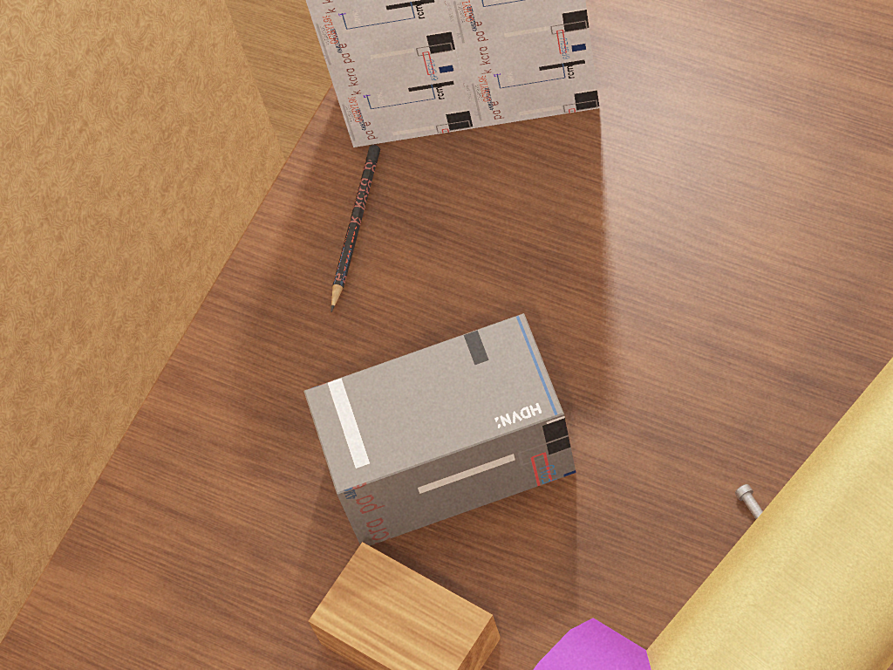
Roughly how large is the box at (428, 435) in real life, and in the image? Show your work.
Real size ≈ 12.7 cm
Edges: (329, 470), (554, 391)
Size in pixels = sqrt((554 - 329)^2 + (470 - 391)^2) = 238 px
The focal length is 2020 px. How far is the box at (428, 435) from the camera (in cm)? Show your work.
Distance from the camera = focal length * real size / size in pixels = 2020 * 12.7 / 238 = 107.8 cm
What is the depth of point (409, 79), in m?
1.216
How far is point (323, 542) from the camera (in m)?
1.144
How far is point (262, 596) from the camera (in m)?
1.133
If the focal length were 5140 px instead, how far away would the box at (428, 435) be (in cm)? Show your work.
Distance from the camera = focal length * real size / size in pixels = 5140 * 12.7 / 238 = 274.3 cm
